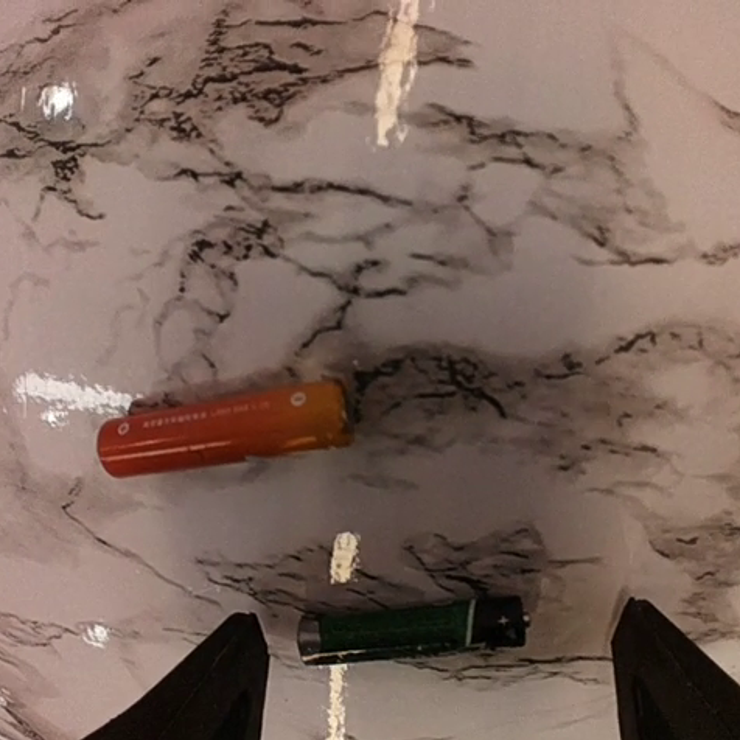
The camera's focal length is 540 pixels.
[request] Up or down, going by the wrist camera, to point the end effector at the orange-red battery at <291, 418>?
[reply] up
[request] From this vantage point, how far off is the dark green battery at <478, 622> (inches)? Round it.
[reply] about 3 inches
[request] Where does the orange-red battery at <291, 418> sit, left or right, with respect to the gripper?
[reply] left
